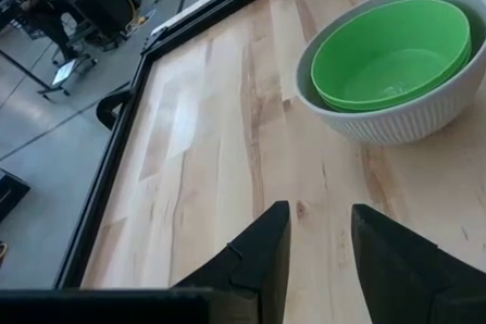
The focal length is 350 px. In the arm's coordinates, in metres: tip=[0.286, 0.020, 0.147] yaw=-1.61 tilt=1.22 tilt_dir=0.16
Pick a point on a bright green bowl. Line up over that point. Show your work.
Bright green bowl: at (394, 52)
Where the gripper would land: below the image
Error right in the image ≈ 0.047 m
Error up in the image ≈ 0.233 m
Image right, in the arm's axes = (cos(yaw), sin(yaw)) = (cos(-1.61), sin(-1.61)) = (-0.039, -0.999)
Image up, in the arm's axes = (-sin(yaw), cos(yaw)) = (0.999, -0.039)
Move = error right × image right + error up × image up = 0.047 × (-0.039, -0.999) + 0.233 × (0.999, -0.039) = (0.231, -0.056) m
Goal = tip + move = (0.286, 0.020) + (0.231, -0.056) = (0.517, -0.036) m
Length of the move = √(0.231² + (-0.056)²) = 0.238 m
Lined up to begin with (within 0.02 m)? 0.238 ≥ 0.02, so no
